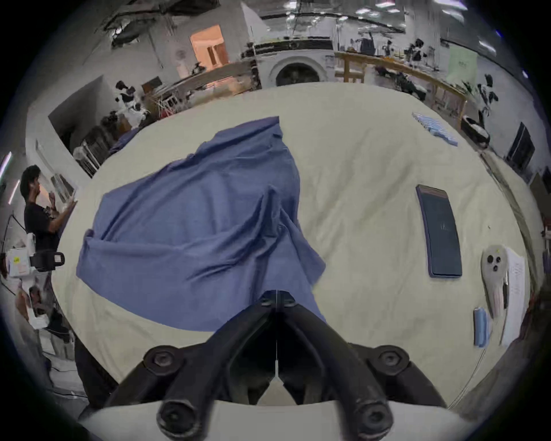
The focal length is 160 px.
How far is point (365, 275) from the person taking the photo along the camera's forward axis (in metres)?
0.171

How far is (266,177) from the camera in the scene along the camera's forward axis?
27.4 centimetres

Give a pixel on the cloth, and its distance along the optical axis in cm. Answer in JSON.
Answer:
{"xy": [279, 273], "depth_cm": 19.2}

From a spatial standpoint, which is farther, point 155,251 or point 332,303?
point 155,251

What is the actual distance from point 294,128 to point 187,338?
45.8 cm

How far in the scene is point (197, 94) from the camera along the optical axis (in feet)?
4.740

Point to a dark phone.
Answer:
[439,230]

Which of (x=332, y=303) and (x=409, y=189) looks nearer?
(x=332, y=303)

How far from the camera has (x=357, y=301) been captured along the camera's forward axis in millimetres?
157

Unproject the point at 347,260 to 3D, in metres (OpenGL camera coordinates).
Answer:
(0.089, -0.049, -0.185)

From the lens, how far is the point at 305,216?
226 mm

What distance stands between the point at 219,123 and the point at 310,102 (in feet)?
1.025

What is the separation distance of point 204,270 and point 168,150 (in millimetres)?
455

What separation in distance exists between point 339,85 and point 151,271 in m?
0.968

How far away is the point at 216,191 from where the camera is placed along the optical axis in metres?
0.281

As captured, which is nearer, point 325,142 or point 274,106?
point 325,142

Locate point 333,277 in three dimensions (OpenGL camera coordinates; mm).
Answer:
(68, -67, -178)

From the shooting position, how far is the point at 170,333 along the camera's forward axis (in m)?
0.162

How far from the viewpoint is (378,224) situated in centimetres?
19.9
